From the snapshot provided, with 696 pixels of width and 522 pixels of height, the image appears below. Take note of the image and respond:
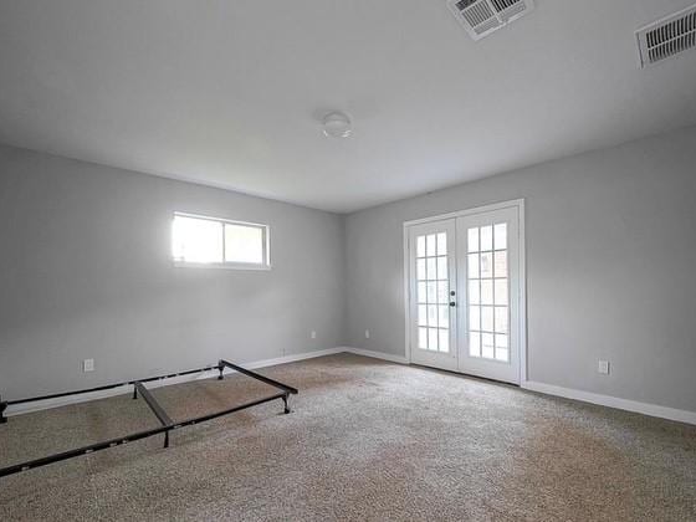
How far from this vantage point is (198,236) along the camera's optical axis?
15.3ft

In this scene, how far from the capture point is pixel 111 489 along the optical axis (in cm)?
209

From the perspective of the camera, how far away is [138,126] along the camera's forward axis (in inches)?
114

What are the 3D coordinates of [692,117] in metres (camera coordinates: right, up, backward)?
(2.87, 1.19, -2.63)

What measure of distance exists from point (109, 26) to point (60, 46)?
40 centimetres

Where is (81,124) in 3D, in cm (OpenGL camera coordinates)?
(-220, 113, -290)

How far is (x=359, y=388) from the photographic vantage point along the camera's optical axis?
12.7 ft

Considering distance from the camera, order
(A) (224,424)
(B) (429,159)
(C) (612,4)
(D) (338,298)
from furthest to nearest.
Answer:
(D) (338,298), (B) (429,159), (A) (224,424), (C) (612,4)

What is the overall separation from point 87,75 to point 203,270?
2701 millimetres

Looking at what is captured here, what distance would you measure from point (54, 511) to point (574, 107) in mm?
4249

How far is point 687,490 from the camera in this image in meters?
1.83

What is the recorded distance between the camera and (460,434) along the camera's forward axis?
264cm

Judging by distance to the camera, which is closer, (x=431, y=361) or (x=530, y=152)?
(x=530, y=152)

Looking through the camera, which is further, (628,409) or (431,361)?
(431,361)

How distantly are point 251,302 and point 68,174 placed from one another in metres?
2.51

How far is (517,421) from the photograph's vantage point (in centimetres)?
283

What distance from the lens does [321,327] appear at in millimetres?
5791

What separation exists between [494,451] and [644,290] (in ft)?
6.95

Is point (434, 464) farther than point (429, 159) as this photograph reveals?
No

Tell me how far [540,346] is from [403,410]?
1760 mm

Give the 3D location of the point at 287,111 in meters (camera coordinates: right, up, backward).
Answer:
(-0.46, 1.16, -2.63)

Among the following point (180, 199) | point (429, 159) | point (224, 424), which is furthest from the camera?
point (180, 199)

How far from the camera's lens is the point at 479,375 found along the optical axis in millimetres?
4181
